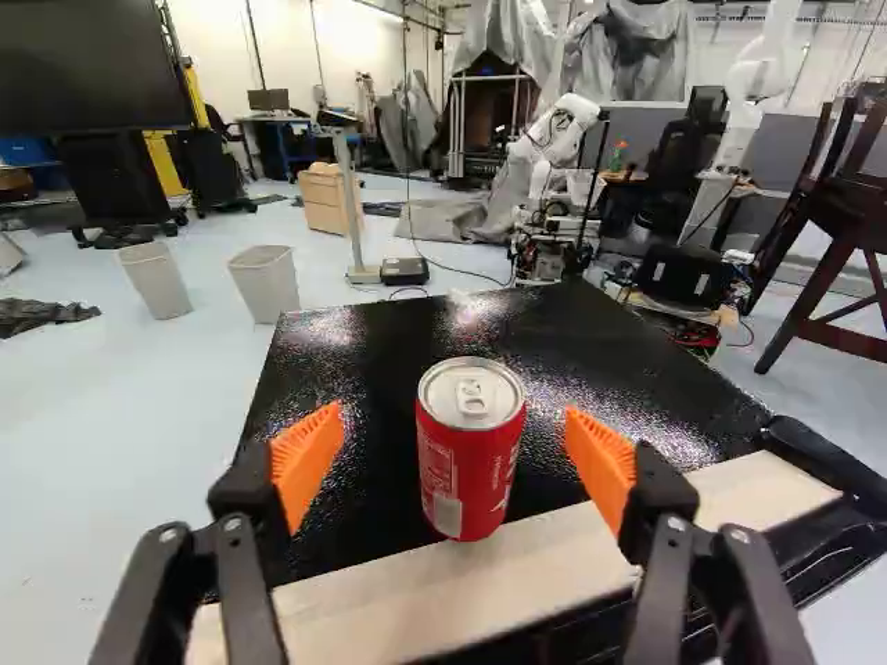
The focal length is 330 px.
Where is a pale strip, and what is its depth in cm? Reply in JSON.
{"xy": [326, 615], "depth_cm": 17.6}
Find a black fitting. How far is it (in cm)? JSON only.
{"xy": [830, 462], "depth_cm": 24.4}
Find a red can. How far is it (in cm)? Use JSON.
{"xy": [471, 464], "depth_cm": 16.4}
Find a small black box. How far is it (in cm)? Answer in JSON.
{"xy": [404, 270], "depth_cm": 247.6}
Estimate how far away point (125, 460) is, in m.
1.14
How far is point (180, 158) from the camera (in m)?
3.63
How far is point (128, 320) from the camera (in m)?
1.94
